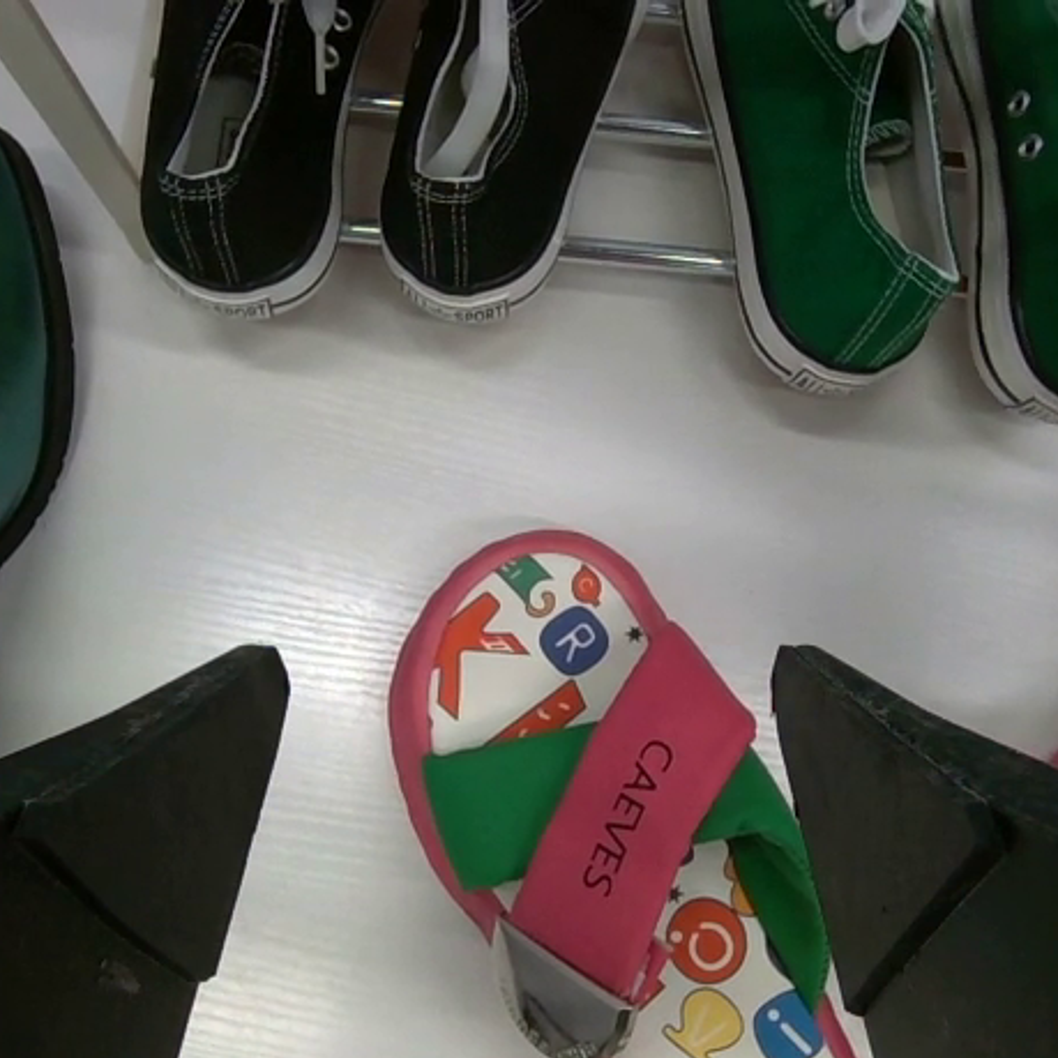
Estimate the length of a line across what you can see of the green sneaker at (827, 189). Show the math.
True size ≈ 7.4 cm
Edges: (730, 201), (941, 177)
Size in pixels = √((941 − 730)² + (201 − 177)²) = 212 px
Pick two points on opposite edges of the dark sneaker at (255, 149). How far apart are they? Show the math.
True size ≈ 6.1 cm
Edges: (148, 132), (339, 164)
Size in pixels = √((339 − 148)² + (164 − 132)²) = 194 px
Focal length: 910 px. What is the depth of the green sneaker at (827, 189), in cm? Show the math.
Depth = focal length × true size ÷ size in pixels = 910 × 7.4 ÷ 212 = 31.8 cm
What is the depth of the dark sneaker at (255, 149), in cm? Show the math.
Depth = focal length × true size ÷ size in pixels = 910 × 6.1 ÷ 194 = 28.6 cm
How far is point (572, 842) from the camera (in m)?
0.263
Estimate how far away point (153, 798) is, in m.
0.105
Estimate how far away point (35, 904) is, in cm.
8.2
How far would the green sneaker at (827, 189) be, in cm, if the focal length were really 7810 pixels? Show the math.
Depth = focal length × true size ÷ size in pixels = 7810 × 7.4 ÷ 212 = 272.6 cm
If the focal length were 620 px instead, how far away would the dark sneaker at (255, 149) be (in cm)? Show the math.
Depth = focal length × true size ÷ size in pixels = 620 × 6.1 ÷ 194 = 19.5 cm
